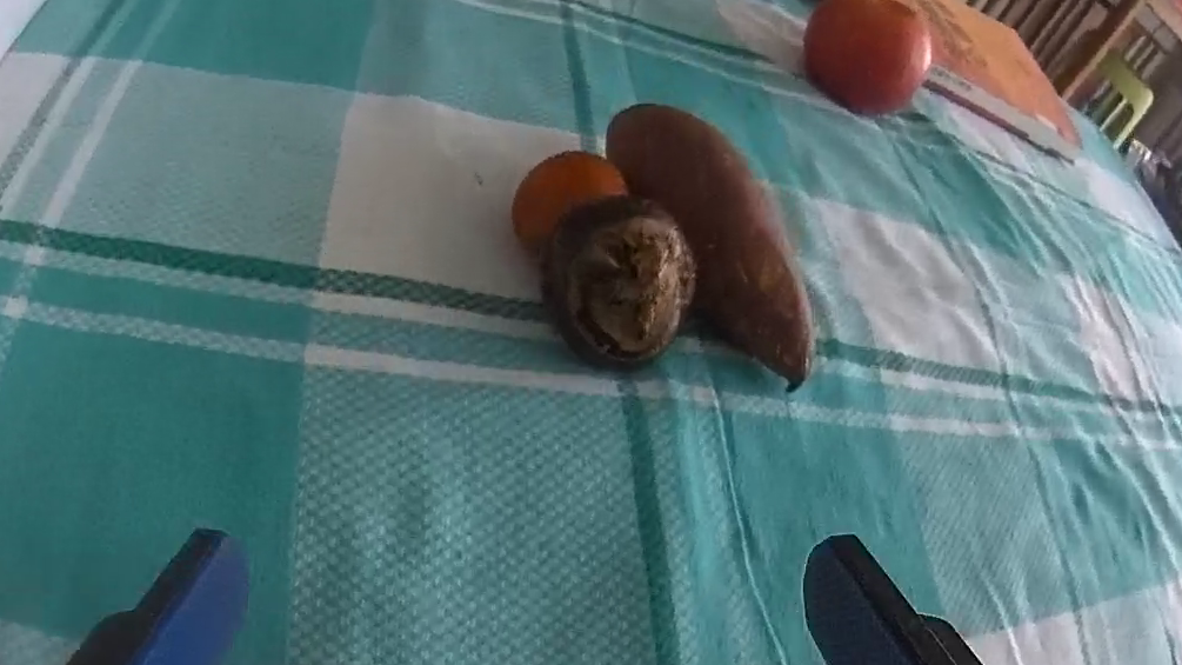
Can you see the orange book? True or false?
True

Please work out how wide the dark round shrivelled fruit is. Use millimeters. Digits only.
40

Can you see the small orange fruit? True or false?
True

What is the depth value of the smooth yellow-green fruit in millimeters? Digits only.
Not found

